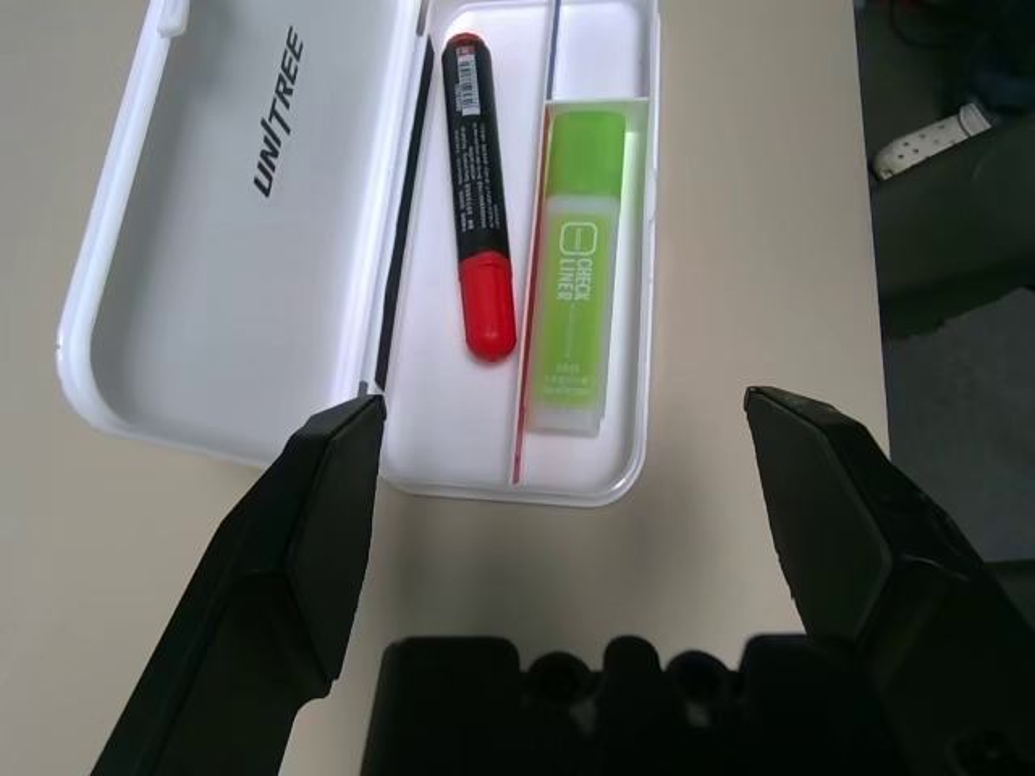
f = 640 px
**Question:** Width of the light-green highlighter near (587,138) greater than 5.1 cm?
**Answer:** Nope

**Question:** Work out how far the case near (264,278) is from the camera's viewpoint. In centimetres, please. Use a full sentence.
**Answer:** The case near (264,278) sits 18 cm from the camera.

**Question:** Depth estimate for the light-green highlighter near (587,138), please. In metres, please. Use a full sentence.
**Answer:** Relative to the camera, the light-green highlighter near (587,138) sits at a depth of 0.22 m.

